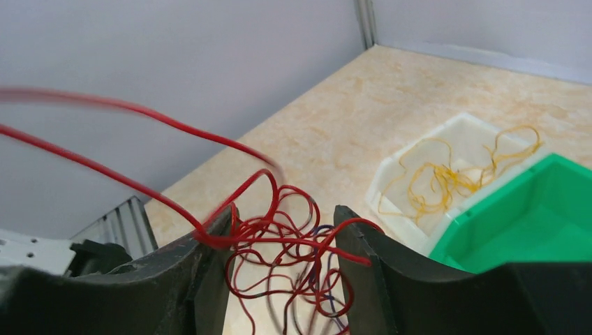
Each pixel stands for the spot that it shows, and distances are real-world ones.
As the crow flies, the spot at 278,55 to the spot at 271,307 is 55.8 cm.
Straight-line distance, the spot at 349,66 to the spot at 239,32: 29.0 cm.
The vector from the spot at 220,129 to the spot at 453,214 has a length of 54.9 cm.
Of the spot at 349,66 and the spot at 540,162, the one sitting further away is the spot at 349,66.
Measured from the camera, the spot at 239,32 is 64.6 cm away.
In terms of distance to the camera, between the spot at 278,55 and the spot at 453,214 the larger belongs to the spot at 278,55.
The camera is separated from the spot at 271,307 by 39.5 cm.
